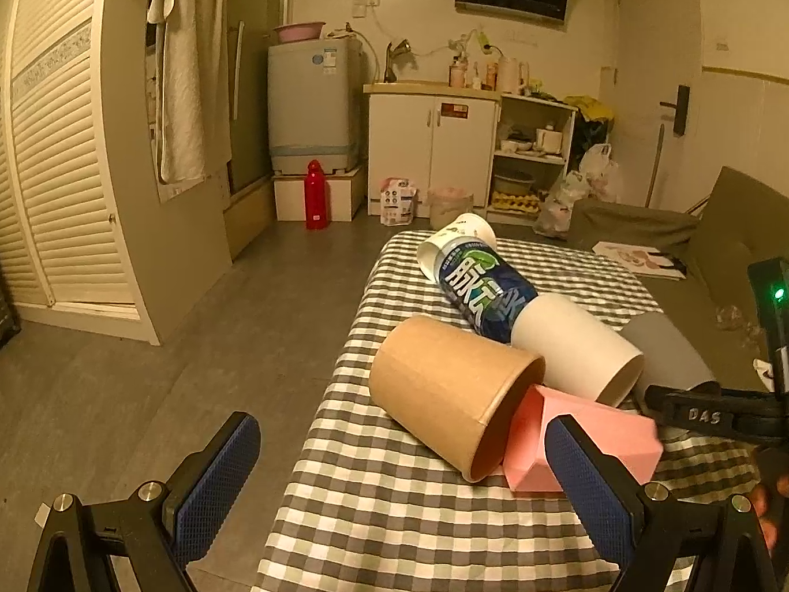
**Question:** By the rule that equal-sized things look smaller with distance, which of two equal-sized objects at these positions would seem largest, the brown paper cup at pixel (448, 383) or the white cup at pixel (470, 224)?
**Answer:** the brown paper cup

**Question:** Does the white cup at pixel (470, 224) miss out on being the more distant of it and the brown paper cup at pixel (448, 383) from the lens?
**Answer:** no

